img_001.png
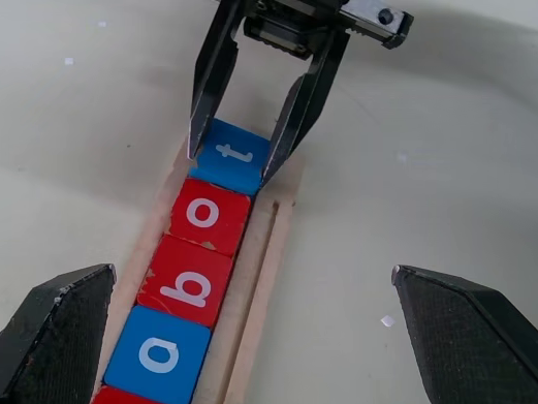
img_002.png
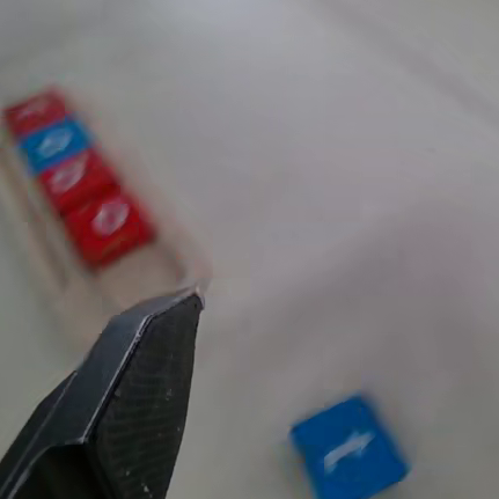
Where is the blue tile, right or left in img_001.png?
left
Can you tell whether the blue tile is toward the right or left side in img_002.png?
right
